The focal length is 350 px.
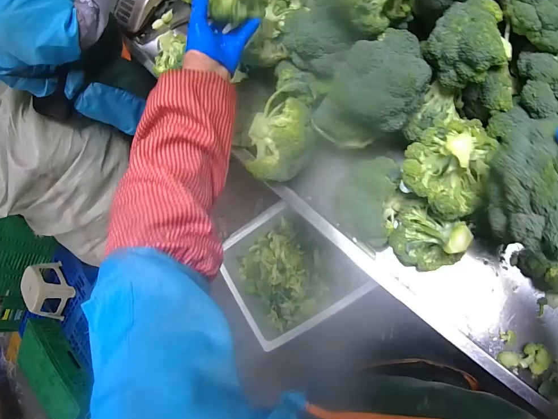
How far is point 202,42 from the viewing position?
1.191 ft

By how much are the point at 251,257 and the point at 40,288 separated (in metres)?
1.077

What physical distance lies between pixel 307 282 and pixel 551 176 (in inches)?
40.28

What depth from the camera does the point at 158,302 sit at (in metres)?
0.253

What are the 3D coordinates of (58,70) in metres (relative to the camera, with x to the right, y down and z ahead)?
(-0.576, -0.331, 0.701)

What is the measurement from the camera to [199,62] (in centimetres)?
37.0

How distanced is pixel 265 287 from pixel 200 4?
100.8 cm

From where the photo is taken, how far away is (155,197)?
0.313m

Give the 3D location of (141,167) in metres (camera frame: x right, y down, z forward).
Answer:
(-0.137, -0.039, 0.323)

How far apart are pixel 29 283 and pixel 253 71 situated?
149.7cm

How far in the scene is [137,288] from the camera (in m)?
0.259

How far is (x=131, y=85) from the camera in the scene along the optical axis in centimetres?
88.5

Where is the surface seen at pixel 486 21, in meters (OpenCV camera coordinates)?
(0.249, -0.238, 0.331)

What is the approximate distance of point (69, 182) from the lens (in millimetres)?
1028

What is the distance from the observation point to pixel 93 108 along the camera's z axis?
878 millimetres

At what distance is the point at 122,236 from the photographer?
0.302m
